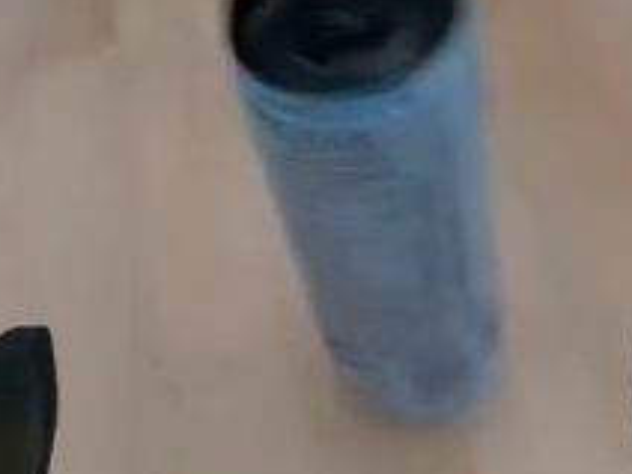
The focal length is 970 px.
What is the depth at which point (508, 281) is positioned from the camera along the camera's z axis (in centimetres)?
34.6

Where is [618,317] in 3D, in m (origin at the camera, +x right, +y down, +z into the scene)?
(0.100, 0.027, 0.331)

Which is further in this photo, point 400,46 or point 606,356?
point 606,356

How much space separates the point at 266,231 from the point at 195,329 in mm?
49

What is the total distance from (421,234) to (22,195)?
0.743ft

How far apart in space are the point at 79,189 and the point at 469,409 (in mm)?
192

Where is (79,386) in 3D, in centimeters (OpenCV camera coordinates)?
(-8.7, 5.4, 35.2)

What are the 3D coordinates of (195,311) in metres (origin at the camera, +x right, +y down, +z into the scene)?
(-0.046, 0.028, 0.363)

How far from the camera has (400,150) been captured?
0.737 ft

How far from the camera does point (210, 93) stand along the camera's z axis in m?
0.430

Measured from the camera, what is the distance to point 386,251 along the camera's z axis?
25.1 centimetres

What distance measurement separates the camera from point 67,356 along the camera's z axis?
0.361 m

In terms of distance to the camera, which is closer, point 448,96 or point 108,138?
point 448,96

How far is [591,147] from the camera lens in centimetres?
37.4

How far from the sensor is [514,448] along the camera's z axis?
0.310 meters

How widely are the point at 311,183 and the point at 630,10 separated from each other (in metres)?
0.237

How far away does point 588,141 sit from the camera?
37.7 cm

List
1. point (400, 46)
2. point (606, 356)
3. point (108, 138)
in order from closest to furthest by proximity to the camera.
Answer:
point (400, 46) → point (606, 356) → point (108, 138)

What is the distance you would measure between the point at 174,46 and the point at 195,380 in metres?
0.179

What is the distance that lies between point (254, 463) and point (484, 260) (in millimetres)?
106

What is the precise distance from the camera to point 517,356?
0.329m

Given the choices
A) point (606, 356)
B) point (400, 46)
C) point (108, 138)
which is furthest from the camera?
point (108, 138)

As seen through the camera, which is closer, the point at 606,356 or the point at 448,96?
the point at 448,96
